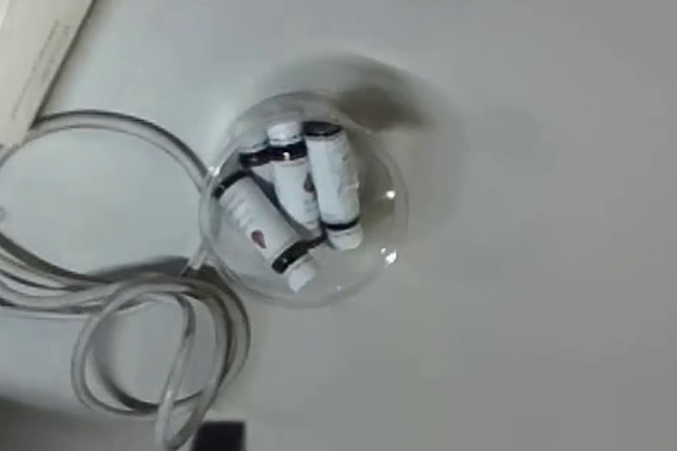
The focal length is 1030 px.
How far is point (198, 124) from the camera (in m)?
0.62
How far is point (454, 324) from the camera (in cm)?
71.4
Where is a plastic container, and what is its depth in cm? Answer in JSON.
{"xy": [346, 269], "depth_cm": 66.0}
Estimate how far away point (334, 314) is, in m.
0.70
